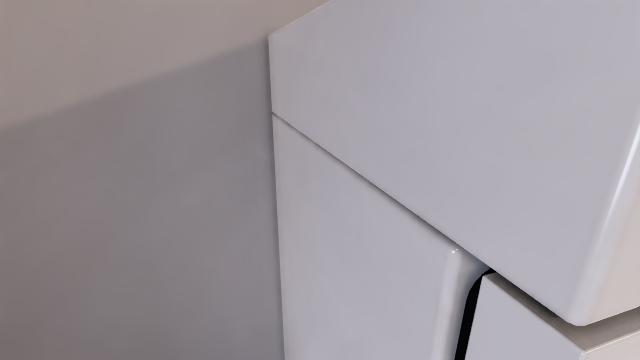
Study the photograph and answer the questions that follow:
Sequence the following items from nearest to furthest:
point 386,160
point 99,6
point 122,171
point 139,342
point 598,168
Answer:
1. point 598,168
2. point 386,160
3. point 99,6
4. point 122,171
5. point 139,342

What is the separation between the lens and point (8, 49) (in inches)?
19.58

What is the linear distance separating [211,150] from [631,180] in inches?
25.36

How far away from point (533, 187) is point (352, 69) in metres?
0.178

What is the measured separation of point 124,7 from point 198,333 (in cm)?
72.9

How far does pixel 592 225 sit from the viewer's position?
3.95 inches

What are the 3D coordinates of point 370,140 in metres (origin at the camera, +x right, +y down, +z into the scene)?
(0.039, -0.031, 0.241)

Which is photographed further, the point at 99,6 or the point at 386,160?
the point at 99,6

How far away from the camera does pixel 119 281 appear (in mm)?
676

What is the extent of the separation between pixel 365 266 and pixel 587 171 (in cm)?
19.9

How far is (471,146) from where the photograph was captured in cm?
14.5

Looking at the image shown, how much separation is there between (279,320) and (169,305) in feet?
0.939

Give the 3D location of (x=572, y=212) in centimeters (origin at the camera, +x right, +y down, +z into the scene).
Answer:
(8.6, 1.1, 10.6)

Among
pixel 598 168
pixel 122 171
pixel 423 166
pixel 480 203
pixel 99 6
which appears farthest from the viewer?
pixel 122 171

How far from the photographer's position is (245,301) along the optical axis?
795mm

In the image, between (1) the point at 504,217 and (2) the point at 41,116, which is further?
(2) the point at 41,116

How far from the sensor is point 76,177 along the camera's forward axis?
0.586m

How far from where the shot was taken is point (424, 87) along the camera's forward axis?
0.567 feet

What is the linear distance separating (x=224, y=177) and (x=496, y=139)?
2.009 ft

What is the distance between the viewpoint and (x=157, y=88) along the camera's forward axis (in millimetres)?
580

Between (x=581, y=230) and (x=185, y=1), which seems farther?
(x=185, y=1)

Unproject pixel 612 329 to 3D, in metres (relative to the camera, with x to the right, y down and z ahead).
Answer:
(0.110, 0.056, 0.117)

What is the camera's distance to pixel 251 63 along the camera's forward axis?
61.7 centimetres
